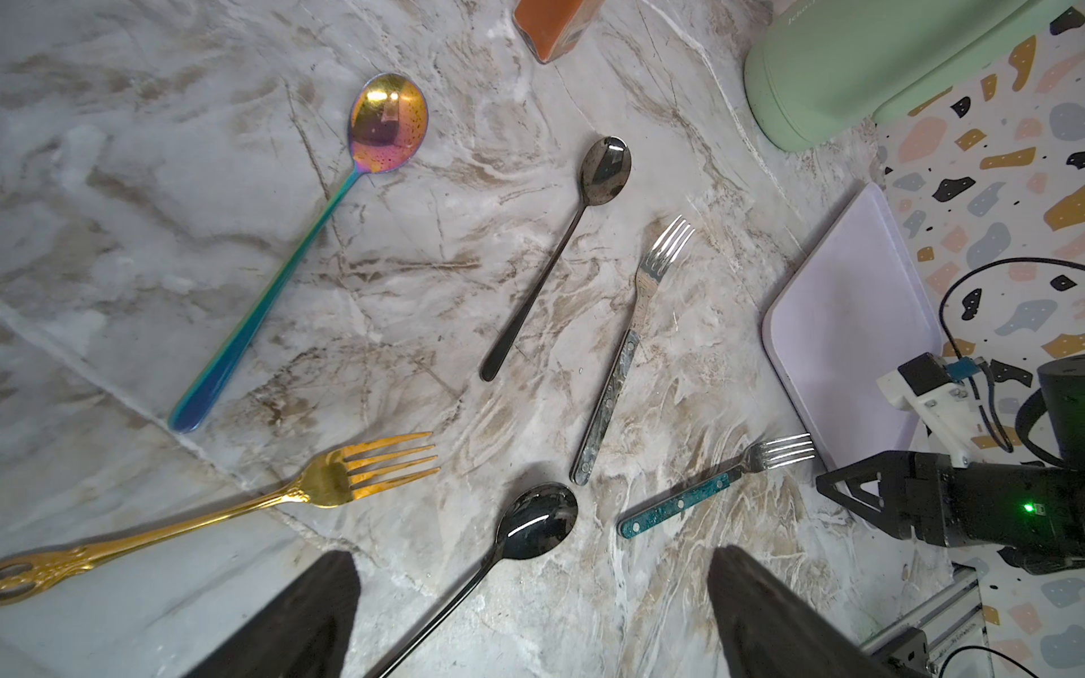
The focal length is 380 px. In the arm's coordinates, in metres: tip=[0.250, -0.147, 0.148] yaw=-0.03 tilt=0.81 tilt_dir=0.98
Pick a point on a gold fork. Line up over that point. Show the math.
Gold fork: at (329, 486)
Spot straight below the gripper: (417, 493)
Gap right in the picture ≈ -0.044 m
Gap up in the picture ≈ 0.007 m
Picture right, in the arm's axes = (cos(yaw), sin(yaw)) = (cos(-0.03), sin(-0.03)) = (1.000, -0.030)
Picture up, in the arm's axes = (-sin(yaw), cos(yaw)) = (0.030, 1.000)
Move = gap right * picture right + gap up * picture up = -0.044 * (1.000, -0.030) + 0.007 * (0.030, 1.000) = (-0.044, 0.008) m
Target = tip + move = (0.250, -0.147) + (-0.044, 0.008) = (0.206, -0.139) m
Length of the move = sqrt((-0.044)^2 + 0.008^2) = 0.045 m
Lined up before the move (within 0.02 m)? 0.045 >= 0.02, so no
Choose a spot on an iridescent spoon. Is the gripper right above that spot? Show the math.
Iridescent spoon: at (390, 118)
Spot straight below the gripper: (417, 493)
Gap right in the picture ≈ -0.031 m
Gap up in the picture ≈ 0.193 m
Picture right, in the arm's axes = (cos(yaw), sin(yaw)) = (cos(-0.03), sin(-0.03)) = (1.000, -0.030)
Picture up, in the arm's axes = (-sin(yaw), cos(yaw)) = (0.030, 1.000)
Move = gap right * picture right + gap up * picture up = -0.031 * (1.000, -0.030) + 0.193 * (0.030, 1.000) = (-0.025, 0.194) m
Target = tip + move = (0.250, -0.147) + (-0.025, 0.194) = (0.225, 0.047) m
Length of the move = sqrt((-0.025)^2 + 0.194^2) = 0.196 m
Lined up (within 0.02 m)? 0.196 >= 0.02, so no
